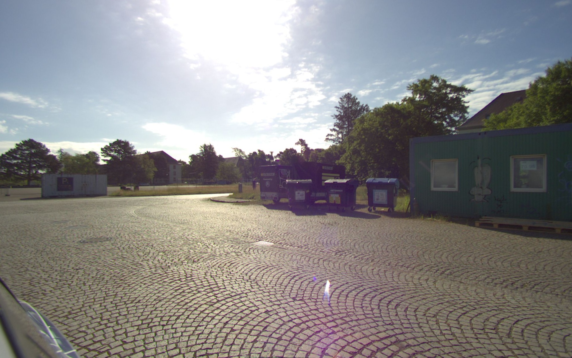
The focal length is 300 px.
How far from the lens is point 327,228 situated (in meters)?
9.50

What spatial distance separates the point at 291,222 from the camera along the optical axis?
11117 millimetres

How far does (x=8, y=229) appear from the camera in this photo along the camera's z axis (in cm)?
972

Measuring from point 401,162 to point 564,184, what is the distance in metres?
22.4

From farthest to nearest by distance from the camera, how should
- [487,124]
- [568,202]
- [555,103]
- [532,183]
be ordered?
[487,124], [555,103], [532,183], [568,202]

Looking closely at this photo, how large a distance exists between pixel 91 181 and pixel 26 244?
107 ft

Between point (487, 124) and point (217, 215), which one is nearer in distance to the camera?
point (217, 215)

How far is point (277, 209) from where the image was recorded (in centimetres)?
1607

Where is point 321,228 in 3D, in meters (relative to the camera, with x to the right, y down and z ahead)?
(1.26, 1.58, 9.56)

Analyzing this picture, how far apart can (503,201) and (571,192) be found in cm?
168

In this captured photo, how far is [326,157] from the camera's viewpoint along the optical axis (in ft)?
253

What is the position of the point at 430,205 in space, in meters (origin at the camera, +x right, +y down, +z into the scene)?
(5.70, 1.02, 11.41)

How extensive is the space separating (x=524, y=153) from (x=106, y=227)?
46.1 feet

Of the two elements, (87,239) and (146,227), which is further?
(146,227)

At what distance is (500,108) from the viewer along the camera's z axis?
198 ft

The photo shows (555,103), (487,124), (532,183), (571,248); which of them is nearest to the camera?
(571,248)

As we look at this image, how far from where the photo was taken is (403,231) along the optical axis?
28.8 ft

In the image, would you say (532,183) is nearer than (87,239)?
No

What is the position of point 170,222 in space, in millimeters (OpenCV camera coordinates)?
(-4420, 1722, 11860)

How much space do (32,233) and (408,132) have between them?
32.8 meters

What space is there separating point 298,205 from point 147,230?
6.96 m

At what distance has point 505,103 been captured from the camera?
6037 cm

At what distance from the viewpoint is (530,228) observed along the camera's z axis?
8.03m
